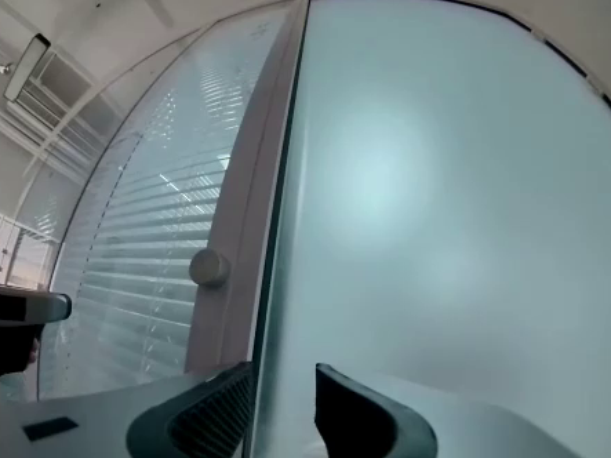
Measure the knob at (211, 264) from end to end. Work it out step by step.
True span ≈ 3.0 cm
Endpoints: (199, 284), (219, 253)
Span in pixels = sqrt((219 - 199)^2 + (284 - 253)^2) = 37 px
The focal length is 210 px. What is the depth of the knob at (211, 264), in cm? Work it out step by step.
Distance = focal length * true span / span in pixels = 210 * 3.0 / 37 = 17.0 cm
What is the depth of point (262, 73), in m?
0.253
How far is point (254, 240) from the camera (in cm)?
17.0
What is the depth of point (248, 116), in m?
0.222
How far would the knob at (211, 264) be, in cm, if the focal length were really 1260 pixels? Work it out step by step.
Distance = focal length * true span / span in pixels = 1260 * 3.0 / 37 = 102.2 cm
